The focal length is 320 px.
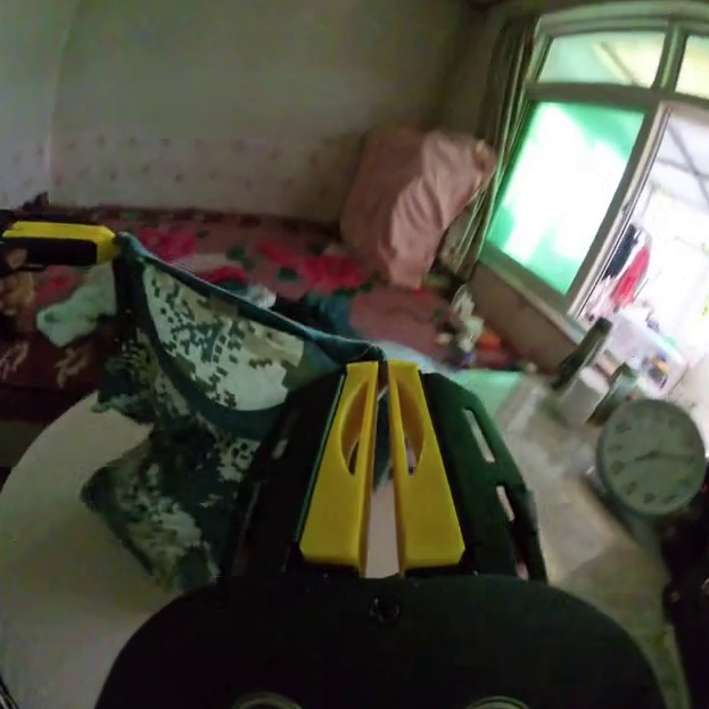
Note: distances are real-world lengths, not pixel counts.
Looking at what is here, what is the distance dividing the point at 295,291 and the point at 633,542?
160.1cm

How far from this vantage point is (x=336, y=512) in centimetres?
6.6

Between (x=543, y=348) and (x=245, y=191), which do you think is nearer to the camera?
(x=543, y=348)

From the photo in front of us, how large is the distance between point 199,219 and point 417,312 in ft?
5.325

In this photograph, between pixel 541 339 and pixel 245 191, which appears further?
pixel 245 191

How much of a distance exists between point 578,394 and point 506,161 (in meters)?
1.484

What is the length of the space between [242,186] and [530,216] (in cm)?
195.6

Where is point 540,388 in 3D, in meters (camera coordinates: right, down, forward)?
(0.730, 0.131, 1.118)

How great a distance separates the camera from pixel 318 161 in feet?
7.013

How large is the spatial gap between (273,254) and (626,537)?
1996 millimetres

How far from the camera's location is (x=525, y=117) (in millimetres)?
1430

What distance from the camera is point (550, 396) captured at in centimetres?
108.5

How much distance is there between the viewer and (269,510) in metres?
0.068

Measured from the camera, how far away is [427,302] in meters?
1.647

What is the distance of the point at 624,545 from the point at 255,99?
3003 mm

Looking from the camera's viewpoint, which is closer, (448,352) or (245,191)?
(448,352)

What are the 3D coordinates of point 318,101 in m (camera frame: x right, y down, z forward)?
(-0.294, -1.808, 1.882)

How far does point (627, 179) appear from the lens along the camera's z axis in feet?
2.850

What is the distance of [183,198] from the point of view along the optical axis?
202.3 centimetres

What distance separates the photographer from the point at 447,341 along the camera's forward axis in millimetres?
1322

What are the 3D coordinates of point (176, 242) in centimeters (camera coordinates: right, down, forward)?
(-101.2, -63.2, 160.7)
